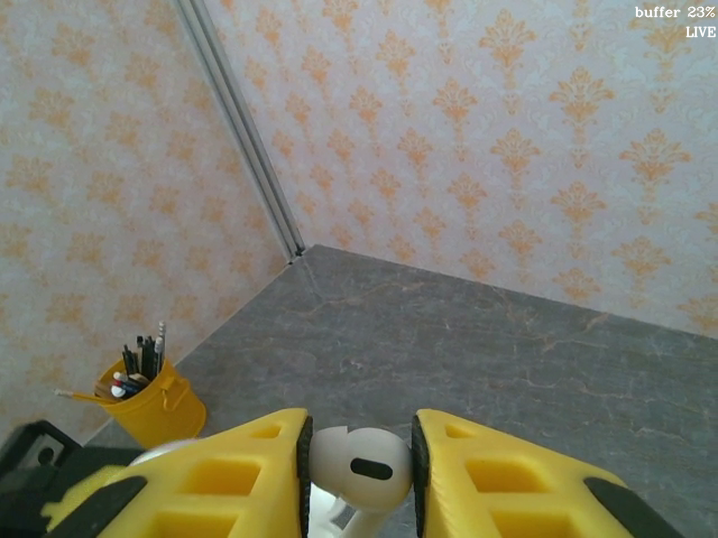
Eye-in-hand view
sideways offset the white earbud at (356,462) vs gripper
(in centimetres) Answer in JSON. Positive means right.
{"right_cm": -0.2}

